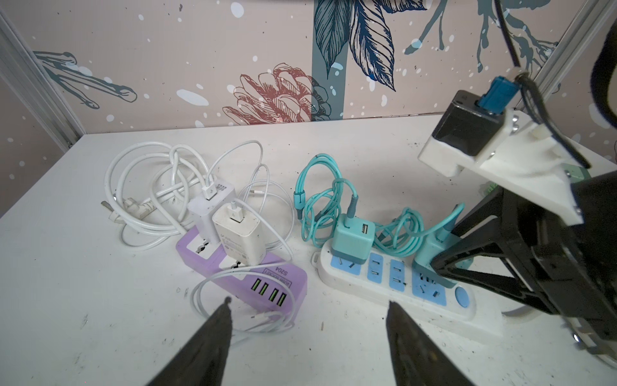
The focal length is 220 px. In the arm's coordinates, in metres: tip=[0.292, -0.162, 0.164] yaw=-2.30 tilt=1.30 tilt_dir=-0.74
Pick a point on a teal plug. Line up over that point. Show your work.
Teal plug: pixel (440, 240)
Where the gripper would land: (299, 380)
Error right in the picture ~ 0.129 m
Error up in the picture ~ 0.085 m
Picture right, in the arm's axes = (cos(yaw), sin(yaw)) = (cos(-2.30), sin(-2.30)) = (-0.666, -0.746)
Picture up, in the arm's axes = (-sin(yaw), cos(yaw)) = (0.746, -0.666)
Move = error right * picture right + error up * picture up = 0.129 * (-0.666, -0.746) + 0.085 * (0.746, -0.666) = (-0.023, -0.153) m
Target = tip + move = (0.292, -0.162) + (-0.023, -0.153) = (0.269, -0.315) m
Distance to move = sqrt((-0.023)**2 + (-0.153)**2) = 0.155 m
Already lined up (within 0.02 m)? 0.155 >= 0.02, so no
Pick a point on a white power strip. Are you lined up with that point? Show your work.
White power strip: pixel (476, 320)
Where the gripper would land: (299, 380)
Error right in the picture ~ 0.174 m
Error up in the picture ~ 0.039 m
Picture right, in the arm's axes = (cos(yaw), sin(yaw)) = (cos(-2.30), sin(-2.30)) = (-0.666, -0.746)
Picture up, in the arm's axes = (-sin(yaw), cos(yaw)) = (0.746, -0.666)
Move = error right * picture right + error up * picture up = 0.174 * (-0.666, -0.746) + 0.039 * (0.746, -0.666) = (-0.087, -0.156) m
Target = tip + move = (0.292, -0.162) + (-0.087, -0.156) = (0.205, -0.318) m
Distance to move = sqrt((-0.087)**2 + (-0.156)**2) = 0.179 m
Lined up (within 0.02 m)? 0.179 >= 0.02, so no
